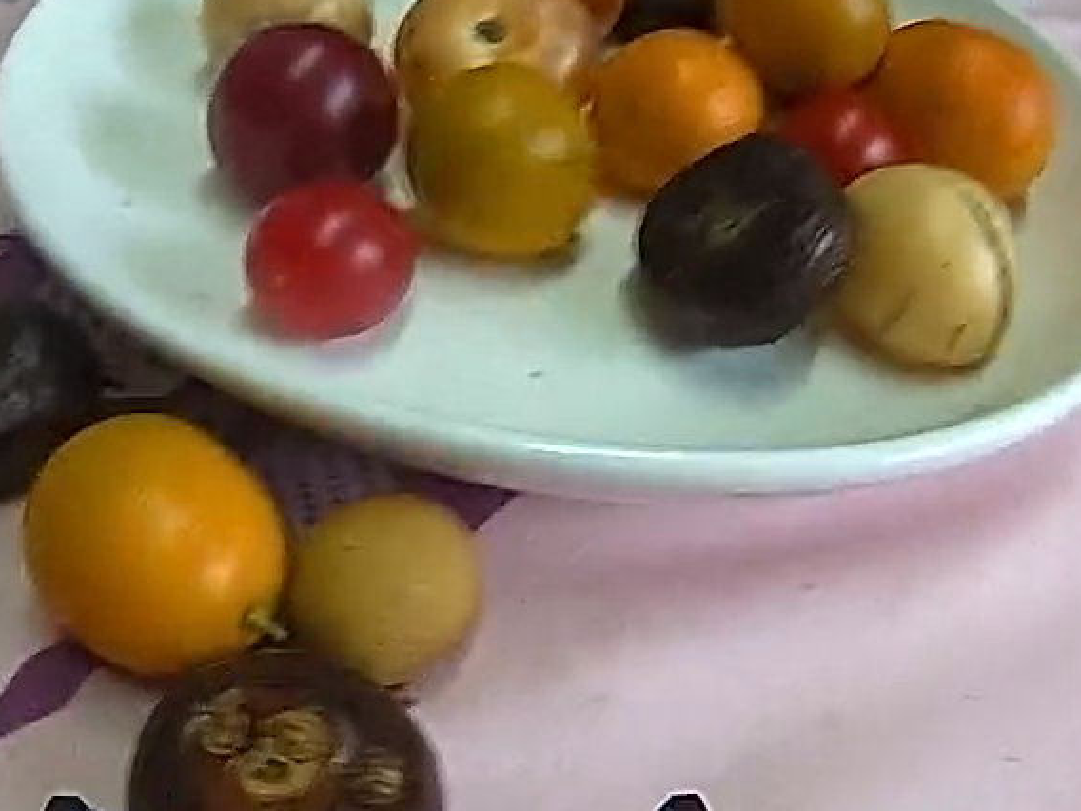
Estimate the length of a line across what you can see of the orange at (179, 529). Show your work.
Real size ~ 3.6 cm
Edges: (40, 599), (263, 488)
Size in the image = sqrt((263 - 40)**2 + (599 - 488)**2) = 249 px
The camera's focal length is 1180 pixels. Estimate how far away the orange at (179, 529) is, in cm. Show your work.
Depth = focal length * real size / size in the image = 1180 * 3.6 / 249 = 17.1 cm
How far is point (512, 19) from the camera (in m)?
0.23
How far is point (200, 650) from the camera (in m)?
0.16
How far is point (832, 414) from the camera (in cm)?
19.7
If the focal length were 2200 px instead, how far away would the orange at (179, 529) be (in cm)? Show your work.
Depth = focal length * real size / size in the image = 2200 * 3.6 / 249 = 31.8 cm
